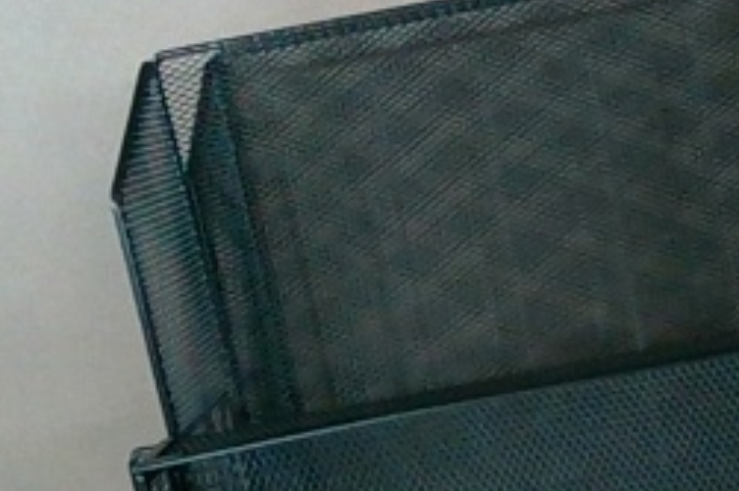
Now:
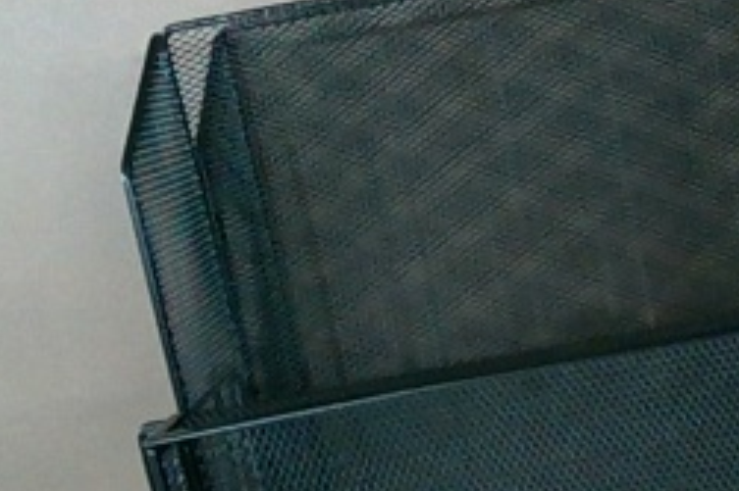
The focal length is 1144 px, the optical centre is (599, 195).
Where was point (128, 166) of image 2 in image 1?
[118, 192]
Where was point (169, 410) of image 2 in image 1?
[159, 435]
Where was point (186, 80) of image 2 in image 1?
[177, 107]
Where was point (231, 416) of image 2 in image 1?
[221, 441]
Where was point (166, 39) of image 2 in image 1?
[156, 66]
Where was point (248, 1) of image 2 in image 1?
[240, 27]
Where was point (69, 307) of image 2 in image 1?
[62, 332]
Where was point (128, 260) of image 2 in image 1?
[120, 285]
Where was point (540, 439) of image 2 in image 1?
[532, 461]
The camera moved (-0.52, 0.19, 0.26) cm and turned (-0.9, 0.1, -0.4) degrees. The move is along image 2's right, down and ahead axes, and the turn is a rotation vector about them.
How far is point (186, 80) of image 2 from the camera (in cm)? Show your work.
In image 1: (177, 107)
Lens distortion: small
Without the rotation = (177, 107) rotated by (0.9, -0.1, 0.4) degrees = (175, 86)
Shift in x = 175 - 186 = -11 px
Pixels from centre = 175 - 599 = -424 px
Depth = (focal length * move right - pixels from centre * move ahead) / shift = (1144 * (-0.52) - (-424) * 0.26) / (-11) = (-594.88 - (-110.24)) / (-11) = -484.64 / (-11) = 44.1 cm
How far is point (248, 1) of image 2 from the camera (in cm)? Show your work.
In image 1: (240, 27)
Lens distortion: small
Without the rotation = (240, 27) rotated by (0.9, -0.1, 0.4) degrees = (238, 6)
Shift in x = 238 - 248 = -10 px
Pixels from centre = 238 - 599 = -361 px
Depth = (focal length * move right - pixels from centre * move ahead) / shift = (1144 * (-0.52) - (-361) * 0.26) / (-10) = (-594.88 - (-93.86)) / (-10) = -501.02 / (-10) = 50.1 cm
